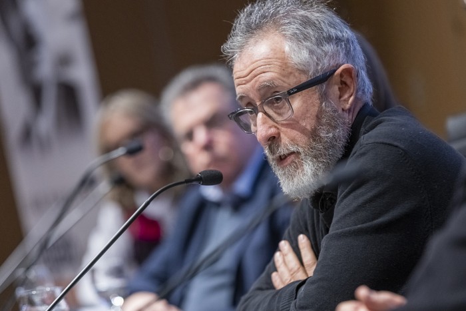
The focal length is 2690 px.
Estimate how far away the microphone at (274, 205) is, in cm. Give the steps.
Edge pixels: (160, 289), (359, 165)
Actual size across the view ≈ 36.3 cm
Apparent size = √((359 − 160)² + (289 − 165)²) = 234 px
Depth = focal length × actual size / apparent size = 2690 × 36.3 / 234 = 417.3 cm
